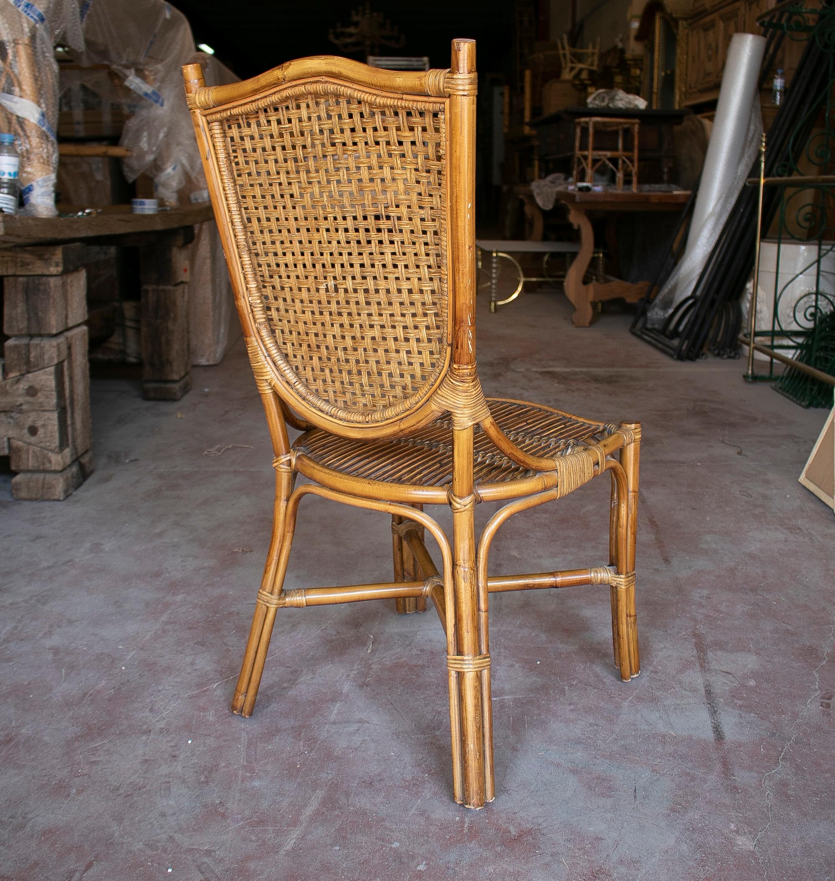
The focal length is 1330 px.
Guess the length of the chair seat rim at (443, 490). Answer in a sentence.
The length of the chair seat rim at (443, 490) is about 1.4 feet.
how long the wicker chair at (389, 357) in real life
Answer in a sentence.
The overall length of the wicker chair at (389, 357) works out to 3.3 feet.
What is the distance between the chair seat rim at (443, 490) and the wicker chair at (389, 357), measured point to point? Answer in a sentence.
From the chair seat rim at (443, 490) to the wicker chair at (389, 357) it is 0.6 feet.
